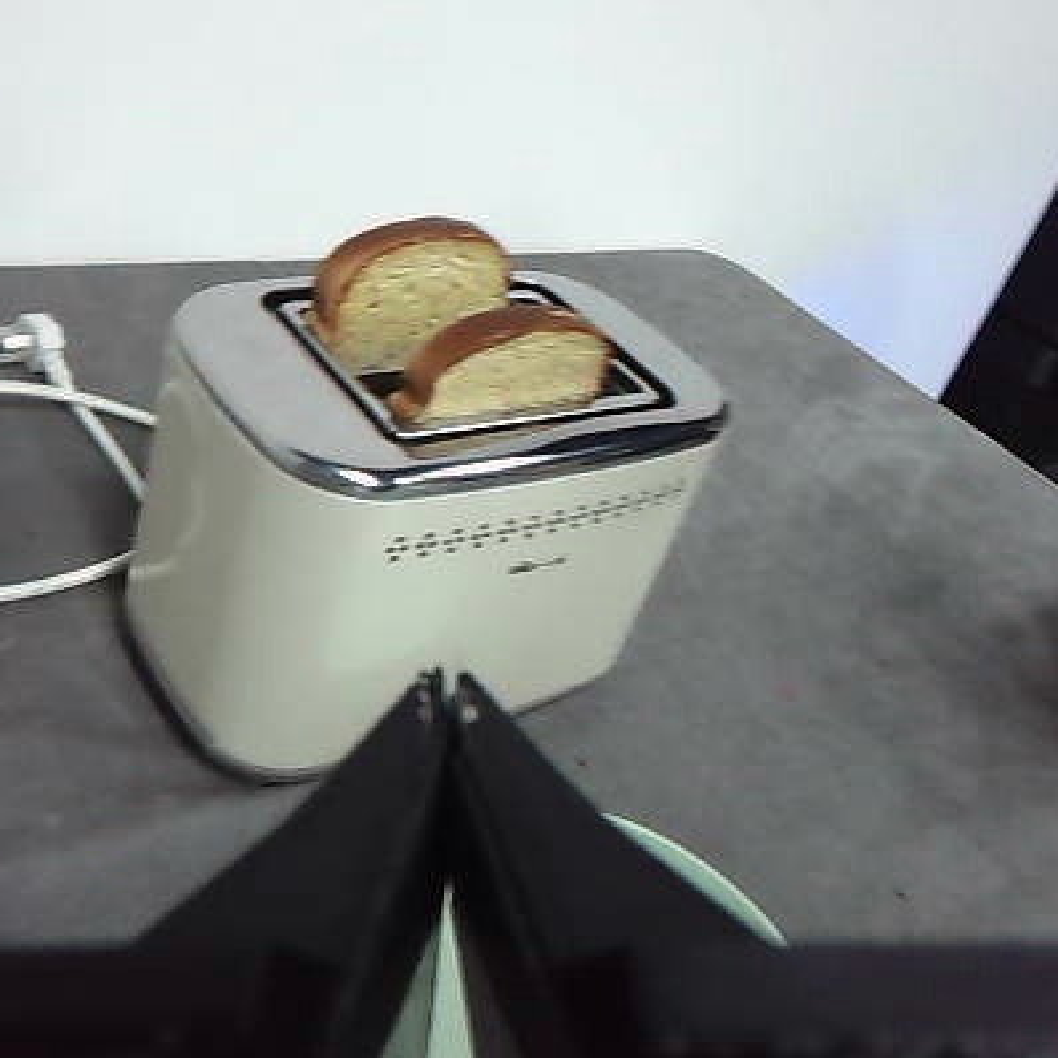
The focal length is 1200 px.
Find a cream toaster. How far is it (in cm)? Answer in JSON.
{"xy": [333, 548], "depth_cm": 45.3}
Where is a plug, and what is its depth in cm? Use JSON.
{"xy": [33, 341], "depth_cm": 74.9}
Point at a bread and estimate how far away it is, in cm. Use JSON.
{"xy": [405, 280], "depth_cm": 52.6}
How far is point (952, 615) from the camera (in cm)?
81.0
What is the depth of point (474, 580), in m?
0.499
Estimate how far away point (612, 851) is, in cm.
9.1
